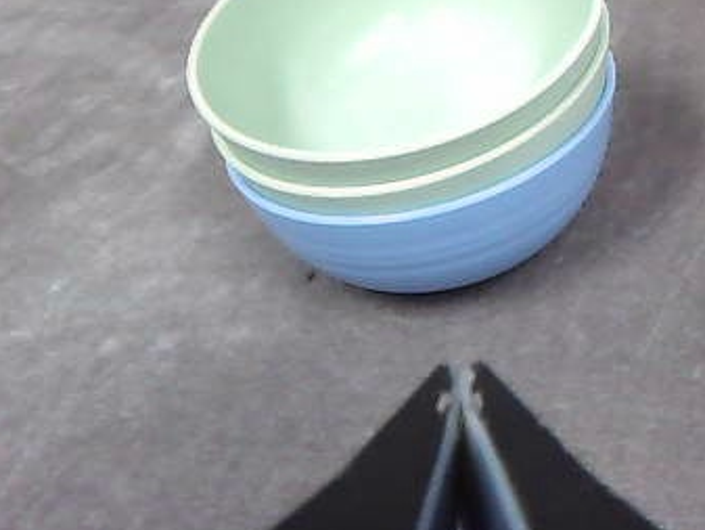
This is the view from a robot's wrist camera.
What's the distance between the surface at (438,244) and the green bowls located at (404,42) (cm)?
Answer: 12.0
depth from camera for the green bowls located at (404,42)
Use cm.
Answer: 36.5
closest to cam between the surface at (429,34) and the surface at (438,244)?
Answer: surface at (438,244)
